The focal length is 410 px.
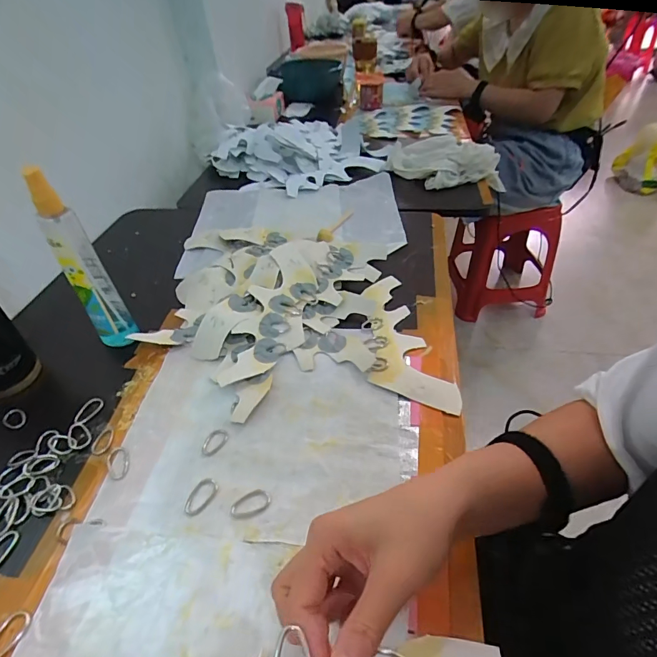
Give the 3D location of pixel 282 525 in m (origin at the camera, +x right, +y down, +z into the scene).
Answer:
(-0.038, 0.163, 0.343)

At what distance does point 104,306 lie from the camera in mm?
486

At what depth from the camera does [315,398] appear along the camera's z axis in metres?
0.438

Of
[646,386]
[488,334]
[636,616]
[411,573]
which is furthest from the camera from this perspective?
[488,334]

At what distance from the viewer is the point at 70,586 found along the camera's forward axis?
0.319 m

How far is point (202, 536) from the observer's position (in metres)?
0.339

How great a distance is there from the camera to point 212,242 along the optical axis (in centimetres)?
67.8

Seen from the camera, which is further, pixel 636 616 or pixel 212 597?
pixel 212 597

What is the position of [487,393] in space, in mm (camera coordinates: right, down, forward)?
(518, 213, 1349)

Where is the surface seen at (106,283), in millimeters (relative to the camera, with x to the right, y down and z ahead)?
(-267, -54, 497)

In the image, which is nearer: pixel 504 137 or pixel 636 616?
pixel 636 616

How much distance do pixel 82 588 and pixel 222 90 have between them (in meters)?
1.070

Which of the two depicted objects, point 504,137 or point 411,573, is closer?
point 411,573

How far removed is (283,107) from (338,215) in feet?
2.424

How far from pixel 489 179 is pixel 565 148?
0.639 m

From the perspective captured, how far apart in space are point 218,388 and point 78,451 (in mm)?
147

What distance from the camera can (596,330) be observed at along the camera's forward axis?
1.630m

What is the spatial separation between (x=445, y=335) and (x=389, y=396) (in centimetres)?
12.5

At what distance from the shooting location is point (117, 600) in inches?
12.11

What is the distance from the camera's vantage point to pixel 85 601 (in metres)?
0.310

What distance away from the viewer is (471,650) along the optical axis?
27.7 centimetres

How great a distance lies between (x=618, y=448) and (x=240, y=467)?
313mm

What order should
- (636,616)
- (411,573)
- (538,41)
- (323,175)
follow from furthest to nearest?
(538,41)
(323,175)
(636,616)
(411,573)
